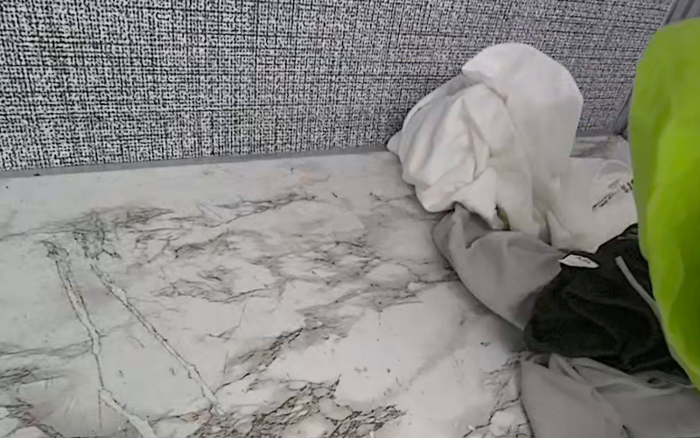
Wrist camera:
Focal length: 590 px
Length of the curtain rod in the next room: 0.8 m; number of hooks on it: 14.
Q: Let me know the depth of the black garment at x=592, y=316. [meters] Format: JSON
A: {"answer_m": 0.433}
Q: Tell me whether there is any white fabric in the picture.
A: Yes, there is.
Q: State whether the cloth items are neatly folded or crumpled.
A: Crumpled
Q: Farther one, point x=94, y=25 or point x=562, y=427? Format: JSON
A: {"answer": "point x=94, y=25"}
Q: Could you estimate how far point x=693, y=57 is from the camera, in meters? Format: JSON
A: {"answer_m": 0.299}
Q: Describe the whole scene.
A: A marble-patterned surface with dark veins stretches in front of a grey, woven-looking panel. Crumpled white, grey and black fabric items are piled on the right side. Something bright green fills part of the right edge, and the left side of the surface is mostly clear.
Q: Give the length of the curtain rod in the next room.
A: The curtain rod in the next room is 0.8 m long.
